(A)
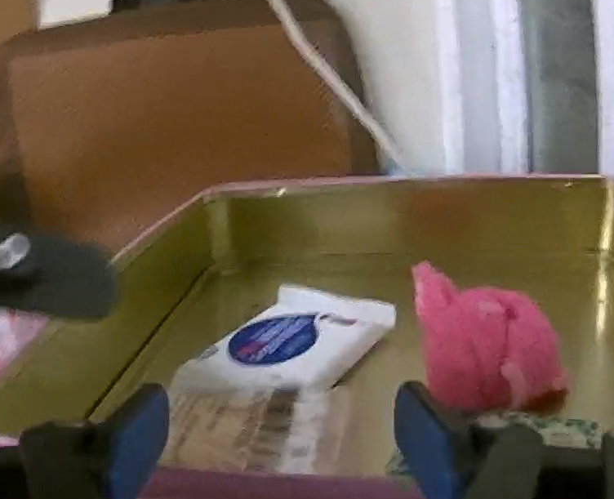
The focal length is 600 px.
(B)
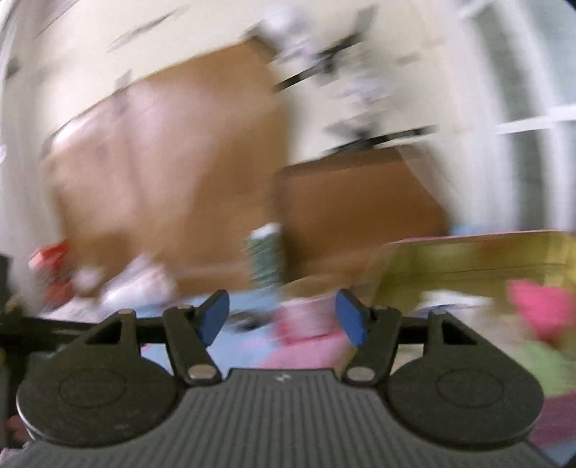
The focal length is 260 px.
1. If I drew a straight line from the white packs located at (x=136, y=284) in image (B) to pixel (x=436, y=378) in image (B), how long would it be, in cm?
~57.3 cm
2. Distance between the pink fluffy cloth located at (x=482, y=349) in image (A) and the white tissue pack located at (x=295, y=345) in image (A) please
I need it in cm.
~10.2 cm
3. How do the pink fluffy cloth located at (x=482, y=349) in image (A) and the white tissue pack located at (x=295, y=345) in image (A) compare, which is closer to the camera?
the pink fluffy cloth
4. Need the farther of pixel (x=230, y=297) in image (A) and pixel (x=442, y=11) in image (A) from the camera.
pixel (x=442, y=11) in image (A)
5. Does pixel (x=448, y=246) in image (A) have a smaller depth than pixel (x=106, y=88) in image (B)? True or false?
true
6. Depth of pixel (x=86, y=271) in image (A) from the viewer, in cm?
~11.0 cm
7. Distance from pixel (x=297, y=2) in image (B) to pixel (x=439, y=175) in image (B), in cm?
~54.4 cm
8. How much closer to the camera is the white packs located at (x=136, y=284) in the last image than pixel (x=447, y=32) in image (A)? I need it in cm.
9.2 cm
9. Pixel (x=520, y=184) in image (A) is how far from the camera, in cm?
~39.8 cm
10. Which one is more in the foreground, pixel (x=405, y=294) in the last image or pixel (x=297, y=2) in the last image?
pixel (x=405, y=294) in the last image
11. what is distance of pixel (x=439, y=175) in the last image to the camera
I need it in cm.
~52.3 cm
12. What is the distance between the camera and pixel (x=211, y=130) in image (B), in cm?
~53.5 cm
